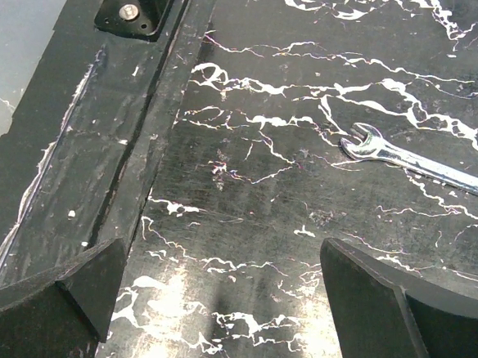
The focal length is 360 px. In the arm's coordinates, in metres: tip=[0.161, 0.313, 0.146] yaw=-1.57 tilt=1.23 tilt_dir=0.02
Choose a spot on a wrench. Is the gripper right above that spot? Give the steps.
Wrench: pixel (376, 149)
Spot straight below the gripper: (230, 283)
Offset right in the image ~ 0.125 m
Offset up in the image ~ 0.108 m
Image right, in the arm's axes = (cos(yaw), sin(yaw)) = (cos(-1.57), sin(-1.57)) = (0.001, -1.000)
Image up, in the arm's axes = (-sin(yaw), cos(yaw)) = (1.000, 0.001)
Move = offset right * image right + offset up * image up = 0.125 * (0.001, -1.000) + 0.108 * (1.000, 0.001) = (0.108, -0.125) m
New position = tip + move = (0.161, 0.313) + (0.108, -0.125) = (0.269, 0.188) m
Distance to move = sqrt(0.108**2 + (-0.125)**2) = 0.165 m
Lined up (within 0.02 m)? 0.165 >= 0.02, so no
